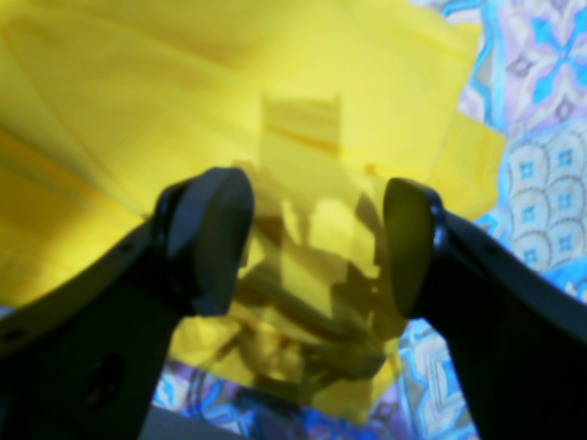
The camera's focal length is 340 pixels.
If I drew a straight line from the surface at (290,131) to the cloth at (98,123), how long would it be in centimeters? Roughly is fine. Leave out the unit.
8

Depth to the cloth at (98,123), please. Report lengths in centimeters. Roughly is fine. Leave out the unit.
15

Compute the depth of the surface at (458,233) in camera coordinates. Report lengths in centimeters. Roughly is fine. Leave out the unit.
8

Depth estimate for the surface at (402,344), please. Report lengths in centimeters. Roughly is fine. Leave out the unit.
20

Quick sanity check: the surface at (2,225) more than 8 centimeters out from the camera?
yes

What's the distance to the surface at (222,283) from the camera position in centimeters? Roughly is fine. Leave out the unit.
10

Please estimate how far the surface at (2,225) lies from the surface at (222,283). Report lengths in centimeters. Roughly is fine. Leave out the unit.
12

